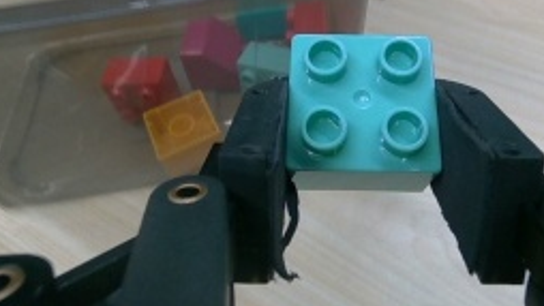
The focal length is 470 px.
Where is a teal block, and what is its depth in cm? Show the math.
Position in the image: (360, 110)
Endpoints: (364, 35), (364, 189)
Apparent span = 189 - 35 = 154 px
Physical span: about 3.5 cm
Depth = focal length * physical span / apparent span = 470 * 3.5 / 154 = 10.7 cm
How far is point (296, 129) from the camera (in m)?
0.096
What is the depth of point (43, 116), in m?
0.177
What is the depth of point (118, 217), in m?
0.231
